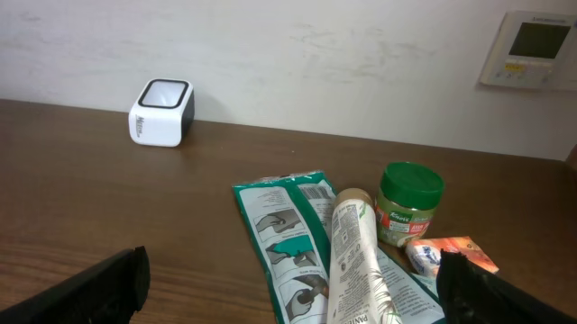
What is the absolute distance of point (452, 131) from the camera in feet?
1.974

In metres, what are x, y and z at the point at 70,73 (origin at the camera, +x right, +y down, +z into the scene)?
(-0.454, -0.185, 0.611)

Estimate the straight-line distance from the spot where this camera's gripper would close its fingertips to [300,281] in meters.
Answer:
0.193

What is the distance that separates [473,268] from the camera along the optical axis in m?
0.078

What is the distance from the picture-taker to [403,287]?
26.3cm

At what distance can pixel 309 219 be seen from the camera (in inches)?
13.63

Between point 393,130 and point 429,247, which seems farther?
point 393,130

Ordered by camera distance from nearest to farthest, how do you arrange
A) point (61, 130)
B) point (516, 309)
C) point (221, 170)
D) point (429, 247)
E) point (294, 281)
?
point (516, 309), point (294, 281), point (429, 247), point (221, 170), point (61, 130)

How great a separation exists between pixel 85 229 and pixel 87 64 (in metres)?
0.427

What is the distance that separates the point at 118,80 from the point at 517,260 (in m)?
0.740

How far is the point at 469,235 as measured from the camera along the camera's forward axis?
0.380m

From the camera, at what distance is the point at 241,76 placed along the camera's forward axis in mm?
585

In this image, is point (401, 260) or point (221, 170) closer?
point (401, 260)

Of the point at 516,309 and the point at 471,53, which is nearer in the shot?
the point at 516,309

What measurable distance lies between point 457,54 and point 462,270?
0.567 m

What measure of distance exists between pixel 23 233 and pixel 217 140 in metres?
0.309

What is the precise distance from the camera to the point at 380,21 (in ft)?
1.685

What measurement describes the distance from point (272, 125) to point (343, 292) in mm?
434

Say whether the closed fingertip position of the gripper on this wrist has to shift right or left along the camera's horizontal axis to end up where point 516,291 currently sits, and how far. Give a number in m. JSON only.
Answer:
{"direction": "right", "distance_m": 0.054}

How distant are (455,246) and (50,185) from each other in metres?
0.515

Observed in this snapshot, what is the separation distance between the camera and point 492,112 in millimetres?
575

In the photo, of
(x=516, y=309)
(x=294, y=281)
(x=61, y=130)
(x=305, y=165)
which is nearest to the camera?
(x=516, y=309)

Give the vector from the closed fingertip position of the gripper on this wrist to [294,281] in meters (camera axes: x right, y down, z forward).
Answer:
(0.008, 0.077, 0.176)

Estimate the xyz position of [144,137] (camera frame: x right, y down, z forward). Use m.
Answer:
(-0.245, -0.041, 0.506)

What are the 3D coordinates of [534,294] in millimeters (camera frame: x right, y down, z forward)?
(260, 140, 304)

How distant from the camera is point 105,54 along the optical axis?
58.6cm

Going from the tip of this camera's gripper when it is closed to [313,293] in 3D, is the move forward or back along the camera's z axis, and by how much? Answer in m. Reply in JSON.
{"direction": "forward", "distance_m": 0.168}
